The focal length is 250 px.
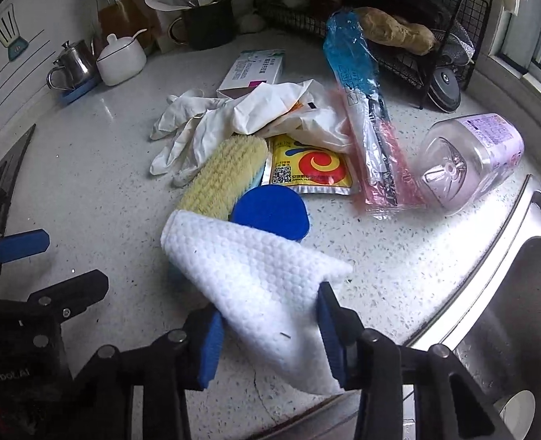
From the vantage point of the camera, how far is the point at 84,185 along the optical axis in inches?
7.86

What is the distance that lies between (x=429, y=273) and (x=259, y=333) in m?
0.112

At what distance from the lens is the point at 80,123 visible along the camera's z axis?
0.274 m

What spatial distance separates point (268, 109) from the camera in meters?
0.169

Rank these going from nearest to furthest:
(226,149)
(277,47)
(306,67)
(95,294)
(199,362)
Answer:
(199,362), (95,294), (226,149), (306,67), (277,47)

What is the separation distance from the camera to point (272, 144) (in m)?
0.187

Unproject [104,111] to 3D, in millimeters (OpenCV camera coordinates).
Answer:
(-250, -165, 275)

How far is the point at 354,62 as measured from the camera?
0.178 m

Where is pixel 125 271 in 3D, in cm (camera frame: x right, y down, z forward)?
(-10.5, 3.7, 15.0)

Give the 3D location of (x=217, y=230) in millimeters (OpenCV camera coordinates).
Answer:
(-25, 5, 110)

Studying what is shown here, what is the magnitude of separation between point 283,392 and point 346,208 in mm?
121

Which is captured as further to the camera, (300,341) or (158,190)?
(158,190)

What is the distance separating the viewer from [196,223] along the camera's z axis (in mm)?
110

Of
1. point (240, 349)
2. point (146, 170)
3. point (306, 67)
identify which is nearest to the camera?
point (240, 349)

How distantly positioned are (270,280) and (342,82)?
17.2cm

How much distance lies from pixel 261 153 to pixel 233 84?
4.09 inches

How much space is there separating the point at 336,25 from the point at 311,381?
27.9cm

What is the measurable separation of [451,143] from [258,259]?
0.425 feet

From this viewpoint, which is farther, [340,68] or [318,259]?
[340,68]

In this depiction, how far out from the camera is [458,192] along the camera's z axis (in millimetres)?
117

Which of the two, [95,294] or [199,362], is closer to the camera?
[199,362]

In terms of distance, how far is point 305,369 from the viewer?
0.310 feet

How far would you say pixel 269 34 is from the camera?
335mm
